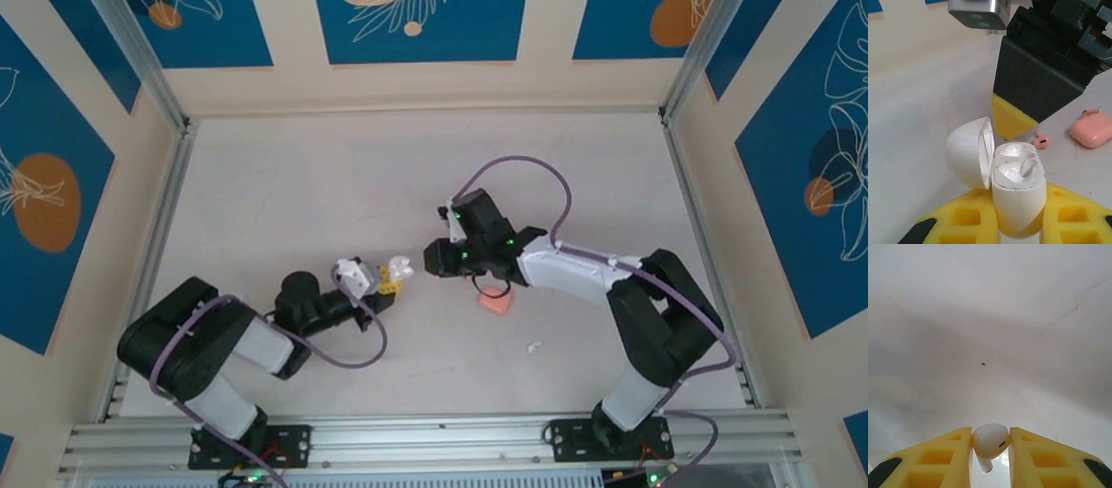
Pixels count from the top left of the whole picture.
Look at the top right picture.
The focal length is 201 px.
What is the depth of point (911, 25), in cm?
53.8
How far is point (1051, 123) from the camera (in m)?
0.292
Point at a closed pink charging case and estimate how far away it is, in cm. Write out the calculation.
Pixel: (1095, 130)
Edges: (1080, 117), (1108, 141)
Apparent span = √((1108 - 1080)² + (141 - 117)²) = 37 px
True span ≈ 4.6 cm
Distance from the camera = focal length · true span / apparent span = 201 · 4.6 / 37 = 25.0 cm
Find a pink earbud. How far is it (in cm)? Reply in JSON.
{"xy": [1041, 140], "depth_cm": 24.5}
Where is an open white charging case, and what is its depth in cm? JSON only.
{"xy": [1017, 199], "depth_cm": 6.4}
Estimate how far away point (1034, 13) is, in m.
0.118
